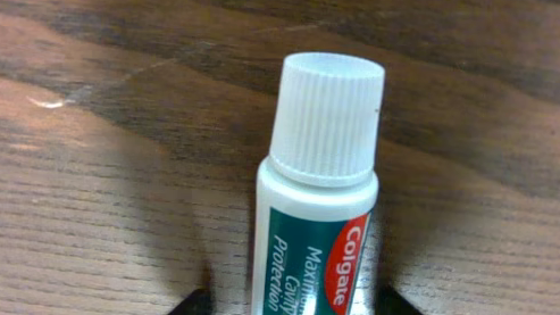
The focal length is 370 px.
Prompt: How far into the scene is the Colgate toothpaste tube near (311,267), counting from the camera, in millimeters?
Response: 63 mm

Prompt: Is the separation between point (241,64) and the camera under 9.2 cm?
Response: yes

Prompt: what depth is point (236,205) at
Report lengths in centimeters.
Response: 8.4 cm

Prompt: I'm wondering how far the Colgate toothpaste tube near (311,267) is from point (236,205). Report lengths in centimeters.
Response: 2.8 cm

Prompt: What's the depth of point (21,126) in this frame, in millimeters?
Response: 79 mm

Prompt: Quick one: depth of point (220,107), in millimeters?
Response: 76 mm

